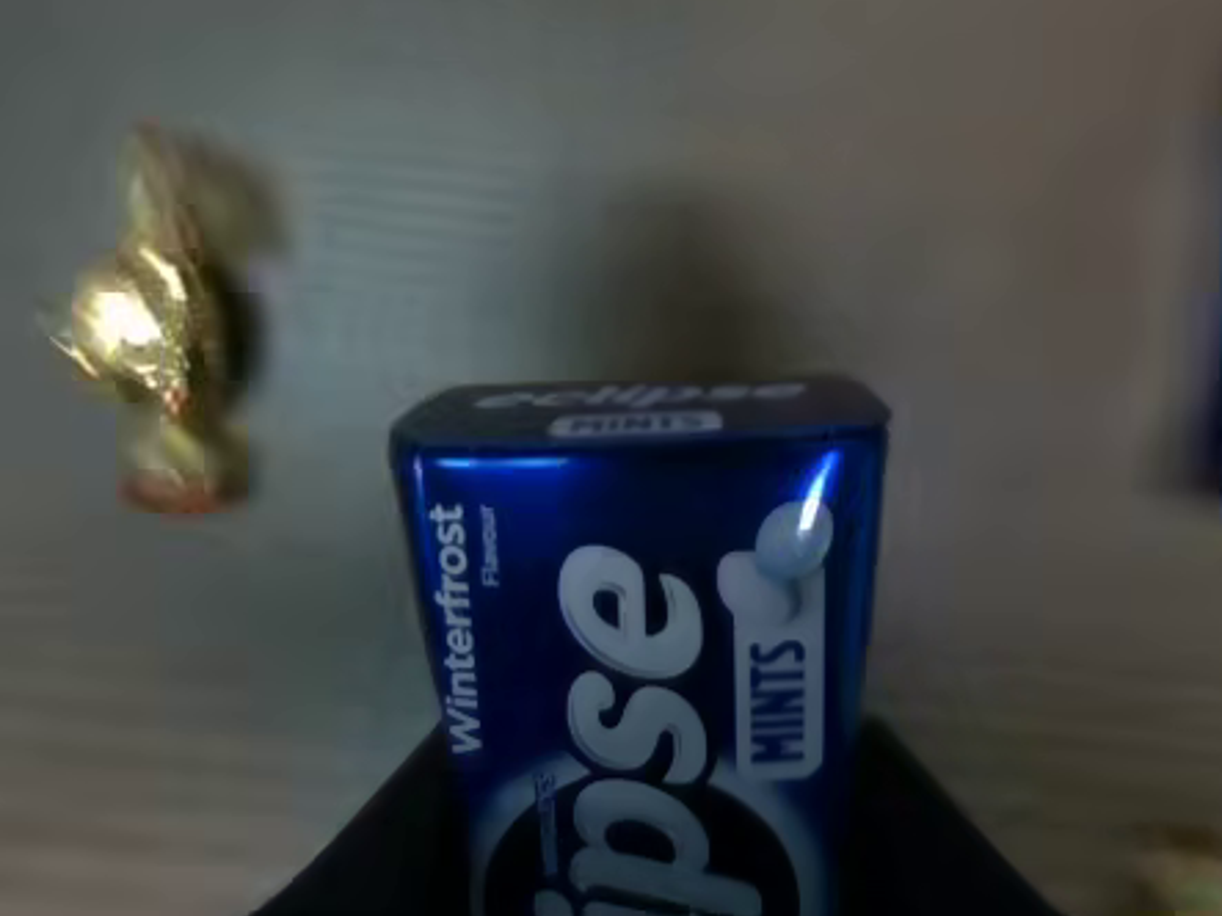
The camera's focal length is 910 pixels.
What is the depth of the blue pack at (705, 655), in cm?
6.5
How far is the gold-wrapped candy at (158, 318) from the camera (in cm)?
13.6
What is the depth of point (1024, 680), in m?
0.153
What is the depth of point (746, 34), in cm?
13.3
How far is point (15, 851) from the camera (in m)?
0.147
